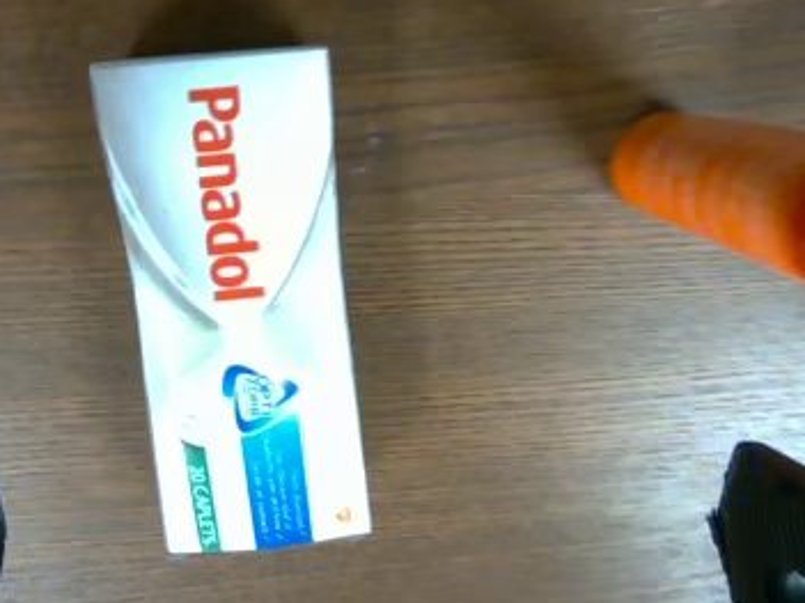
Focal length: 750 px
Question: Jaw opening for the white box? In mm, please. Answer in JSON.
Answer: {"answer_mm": 45}

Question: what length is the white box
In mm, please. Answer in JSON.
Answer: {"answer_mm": 115}

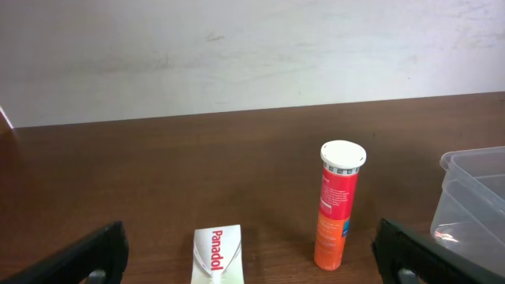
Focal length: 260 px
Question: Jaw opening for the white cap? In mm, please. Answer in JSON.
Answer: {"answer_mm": 34}

